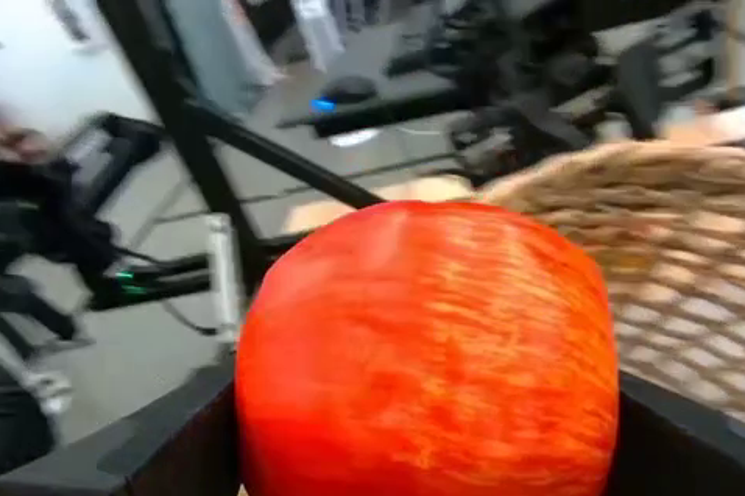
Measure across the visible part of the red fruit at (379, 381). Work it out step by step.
Real size: about 6.1 cm
Edge pixels: (237, 381), (616, 381)
Apparent size = 616 - 237 = 379 px
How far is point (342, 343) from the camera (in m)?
0.076
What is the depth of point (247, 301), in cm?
63.2
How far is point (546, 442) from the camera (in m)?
0.071
